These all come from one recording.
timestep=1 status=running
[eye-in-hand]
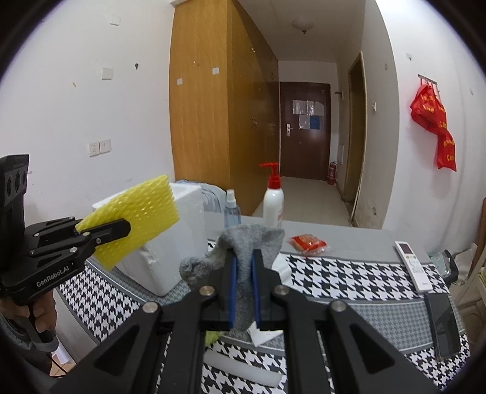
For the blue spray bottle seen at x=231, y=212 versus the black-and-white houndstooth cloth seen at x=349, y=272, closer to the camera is the black-and-white houndstooth cloth.
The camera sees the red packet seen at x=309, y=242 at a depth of 40 cm.
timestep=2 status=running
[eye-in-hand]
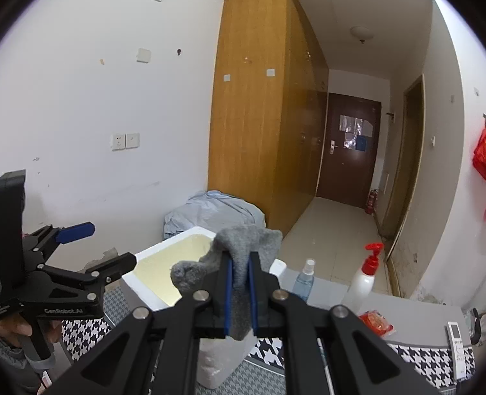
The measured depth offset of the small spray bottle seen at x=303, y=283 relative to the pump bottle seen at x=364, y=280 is 8 cm.
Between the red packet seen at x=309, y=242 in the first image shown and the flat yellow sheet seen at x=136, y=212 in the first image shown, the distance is 36 cm.
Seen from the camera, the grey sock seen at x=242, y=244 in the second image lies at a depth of 11 cm.
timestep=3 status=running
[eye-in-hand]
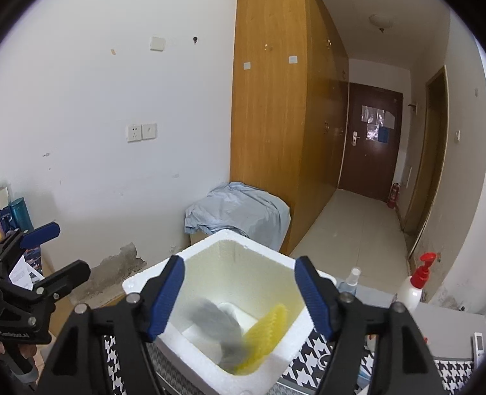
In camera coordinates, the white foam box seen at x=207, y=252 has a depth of 25 cm.
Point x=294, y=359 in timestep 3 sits 22 cm from the camera.
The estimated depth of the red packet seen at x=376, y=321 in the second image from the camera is 27 cm.
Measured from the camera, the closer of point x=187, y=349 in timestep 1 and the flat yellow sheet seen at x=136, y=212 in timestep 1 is point x=187, y=349 in timestep 1.
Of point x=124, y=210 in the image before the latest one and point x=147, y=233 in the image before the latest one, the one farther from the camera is point x=147, y=233 in the image before the latest one.
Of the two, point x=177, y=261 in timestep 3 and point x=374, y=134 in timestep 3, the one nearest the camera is point x=177, y=261 in timestep 3.
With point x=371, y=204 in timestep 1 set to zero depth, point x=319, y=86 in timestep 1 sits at 149 cm.
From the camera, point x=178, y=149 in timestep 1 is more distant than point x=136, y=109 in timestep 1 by 47 cm.
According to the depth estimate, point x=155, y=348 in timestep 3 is 23 cm from the camera.
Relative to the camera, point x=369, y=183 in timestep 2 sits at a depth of 310 cm.
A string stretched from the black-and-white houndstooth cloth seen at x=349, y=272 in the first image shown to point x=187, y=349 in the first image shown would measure 39 cm.
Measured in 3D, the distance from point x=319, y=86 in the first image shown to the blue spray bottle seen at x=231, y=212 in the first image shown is 374 cm.
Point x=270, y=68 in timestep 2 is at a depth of 116 cm.
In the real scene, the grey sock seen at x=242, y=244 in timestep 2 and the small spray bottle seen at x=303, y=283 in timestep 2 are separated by 28 cm, point to point.
